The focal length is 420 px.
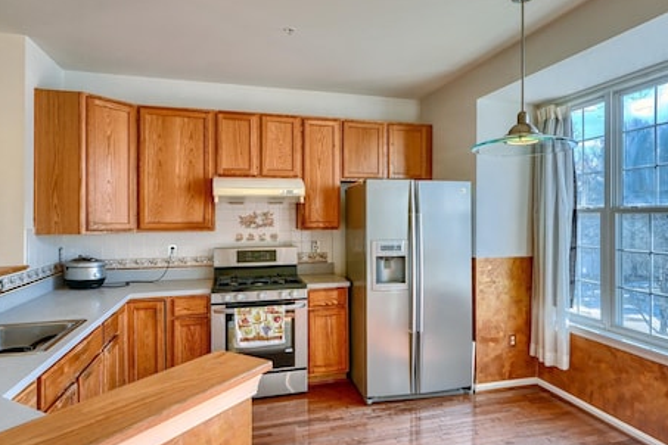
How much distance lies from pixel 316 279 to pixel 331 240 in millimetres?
494

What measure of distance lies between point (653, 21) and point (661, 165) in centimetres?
106

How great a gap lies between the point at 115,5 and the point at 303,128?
1752 millimetres

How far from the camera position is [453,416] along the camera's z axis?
125 inches

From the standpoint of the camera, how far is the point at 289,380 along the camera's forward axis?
362 cm

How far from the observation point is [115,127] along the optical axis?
3459 mm

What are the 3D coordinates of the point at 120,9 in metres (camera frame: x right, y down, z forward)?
(-1.27, -1.28, 2.58)

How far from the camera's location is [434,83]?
3.89 m

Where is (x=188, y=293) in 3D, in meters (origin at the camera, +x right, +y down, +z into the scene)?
(-1.17, 0.57, 3.53)

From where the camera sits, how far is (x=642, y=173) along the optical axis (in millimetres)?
2793

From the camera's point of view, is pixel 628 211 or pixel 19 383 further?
pixel 628 211

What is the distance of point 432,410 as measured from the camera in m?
3.29

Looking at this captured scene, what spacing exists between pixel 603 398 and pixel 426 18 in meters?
2.91

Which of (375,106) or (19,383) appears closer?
(19,383)

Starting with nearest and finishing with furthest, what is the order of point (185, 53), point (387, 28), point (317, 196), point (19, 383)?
point (19, 383), point (387, 28), point (185, 53), point (317, 196)

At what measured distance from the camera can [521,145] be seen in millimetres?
1934

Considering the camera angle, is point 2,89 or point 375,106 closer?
point 2,89

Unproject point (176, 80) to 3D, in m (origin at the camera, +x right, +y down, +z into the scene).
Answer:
(-1.43, -1.31, 3.94)

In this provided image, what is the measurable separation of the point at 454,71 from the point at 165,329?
320cm

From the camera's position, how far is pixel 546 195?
3.37 meters

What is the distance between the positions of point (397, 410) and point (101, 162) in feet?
9.79

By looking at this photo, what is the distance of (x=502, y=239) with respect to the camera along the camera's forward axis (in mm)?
3588

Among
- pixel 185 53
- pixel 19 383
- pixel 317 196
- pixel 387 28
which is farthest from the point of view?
pixel 317 196
